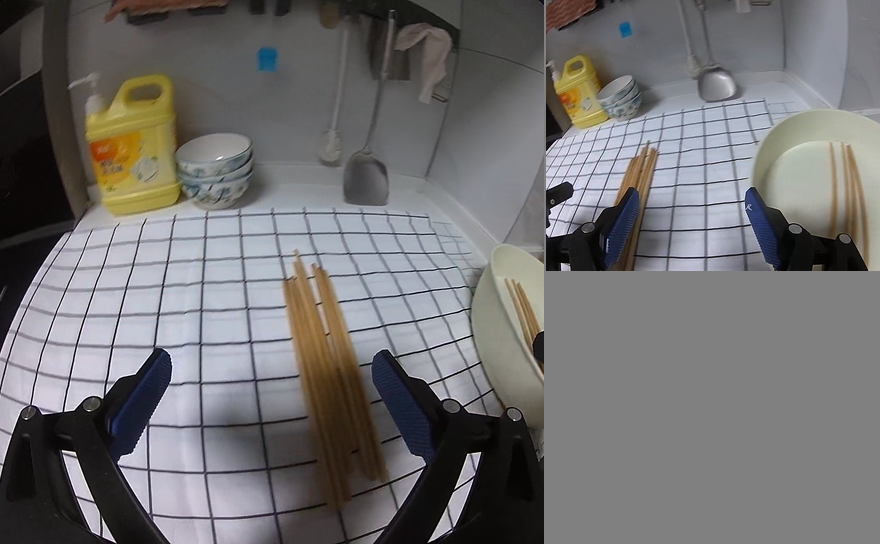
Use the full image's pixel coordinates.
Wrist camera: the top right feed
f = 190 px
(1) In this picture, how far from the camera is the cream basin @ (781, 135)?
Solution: Roughly 25.1 centimeters.
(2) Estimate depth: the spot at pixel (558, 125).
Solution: Roughly 46.5 centimeters.
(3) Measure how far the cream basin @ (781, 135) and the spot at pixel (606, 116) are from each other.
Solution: Roughly 47.9 centimeters.
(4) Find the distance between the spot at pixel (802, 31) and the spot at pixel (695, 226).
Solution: Roughly 47.3 centimeters.
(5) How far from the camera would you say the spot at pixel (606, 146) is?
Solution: Roughly 38.4 centimeters.
